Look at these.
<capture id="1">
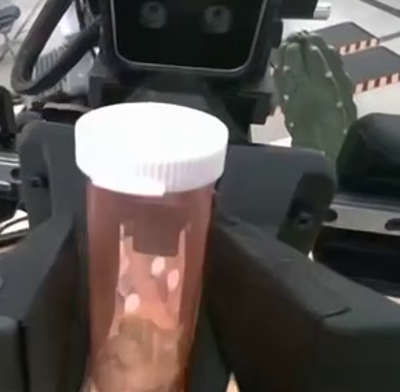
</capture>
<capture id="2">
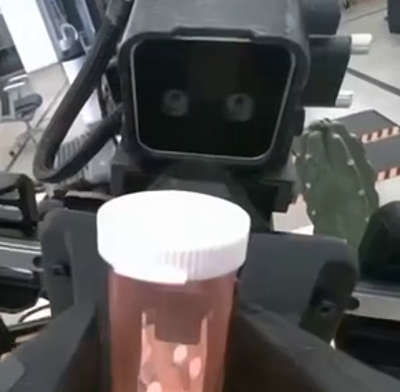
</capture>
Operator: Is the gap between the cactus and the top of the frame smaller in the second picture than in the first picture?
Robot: no
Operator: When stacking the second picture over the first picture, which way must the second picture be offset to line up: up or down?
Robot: up
